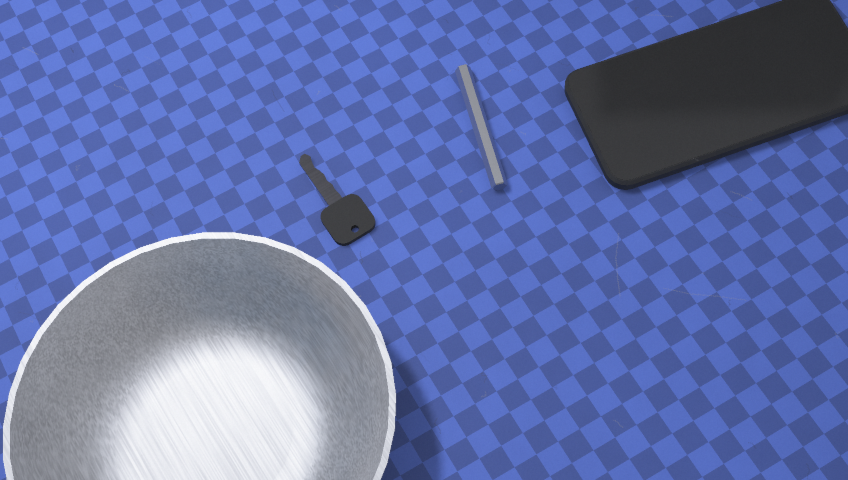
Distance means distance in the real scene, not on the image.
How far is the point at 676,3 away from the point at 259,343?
0.949 ft

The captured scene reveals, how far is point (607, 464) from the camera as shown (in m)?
0.539

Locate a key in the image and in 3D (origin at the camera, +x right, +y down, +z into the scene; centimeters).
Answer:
(339,208), at (-4.3, -1.6, 60.0)

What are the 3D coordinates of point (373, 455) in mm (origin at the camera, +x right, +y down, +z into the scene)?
(-22, 94, 516)

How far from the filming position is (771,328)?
1.842 feet

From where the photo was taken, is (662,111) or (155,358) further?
(662,111)

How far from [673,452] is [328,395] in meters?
0.160

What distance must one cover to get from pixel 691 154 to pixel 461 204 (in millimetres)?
118

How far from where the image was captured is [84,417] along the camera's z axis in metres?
0.550

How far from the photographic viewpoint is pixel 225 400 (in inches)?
21.99

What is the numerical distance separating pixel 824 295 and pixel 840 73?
0.122 m

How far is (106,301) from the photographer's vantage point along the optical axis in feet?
1.830

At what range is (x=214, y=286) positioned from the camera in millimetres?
569

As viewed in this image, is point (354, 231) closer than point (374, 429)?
No

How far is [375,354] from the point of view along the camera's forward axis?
0.531 m

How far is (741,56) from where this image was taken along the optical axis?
24.31 inches

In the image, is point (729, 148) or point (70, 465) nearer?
point (70, 465)

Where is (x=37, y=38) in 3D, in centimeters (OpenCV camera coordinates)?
(-21.5, -11.2, 66.0)
